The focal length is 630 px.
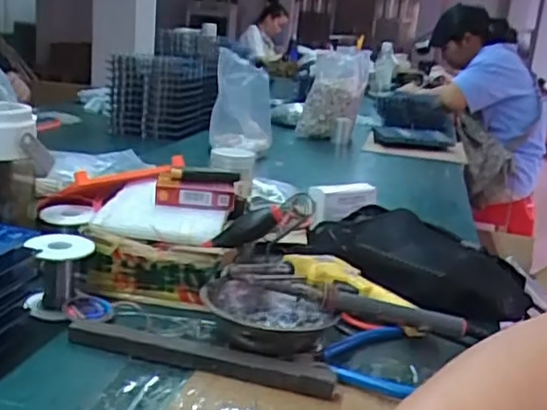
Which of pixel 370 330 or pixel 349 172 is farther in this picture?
pixel 349 172

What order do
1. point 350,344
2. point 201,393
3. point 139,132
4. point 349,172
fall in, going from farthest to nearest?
point 139,132, point 349,172, point 350,344, point 201,393

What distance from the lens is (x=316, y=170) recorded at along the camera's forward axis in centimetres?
141.5

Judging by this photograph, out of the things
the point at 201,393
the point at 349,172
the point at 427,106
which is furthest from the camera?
the point at 427,106

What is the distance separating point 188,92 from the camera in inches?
59.87

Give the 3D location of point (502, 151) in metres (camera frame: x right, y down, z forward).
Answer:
(0.740, -0.174, 2.092)

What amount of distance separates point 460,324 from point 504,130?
1.641 m

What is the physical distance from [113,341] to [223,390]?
113 mm

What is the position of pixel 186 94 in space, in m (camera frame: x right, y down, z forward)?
(-0.209, -0.266, 1.513)

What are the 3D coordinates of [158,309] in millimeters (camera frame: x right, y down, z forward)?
(-114, 104, 625)

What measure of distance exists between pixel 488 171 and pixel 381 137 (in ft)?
2.180

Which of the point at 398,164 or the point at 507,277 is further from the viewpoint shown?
the point at 398,164

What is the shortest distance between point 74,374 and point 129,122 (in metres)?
1.050

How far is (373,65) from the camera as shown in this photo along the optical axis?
2.488m

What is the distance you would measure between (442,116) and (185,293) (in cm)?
152.6

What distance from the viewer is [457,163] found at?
1513mm

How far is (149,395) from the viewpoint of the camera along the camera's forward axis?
49.3cm

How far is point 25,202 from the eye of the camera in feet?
2.164

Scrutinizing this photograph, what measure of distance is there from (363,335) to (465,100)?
161.2 centimetres

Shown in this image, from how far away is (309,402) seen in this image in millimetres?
497

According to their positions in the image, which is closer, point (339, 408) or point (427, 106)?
point (339, 408)

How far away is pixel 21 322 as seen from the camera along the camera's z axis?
566 mm

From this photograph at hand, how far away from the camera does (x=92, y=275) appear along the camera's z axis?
639mm
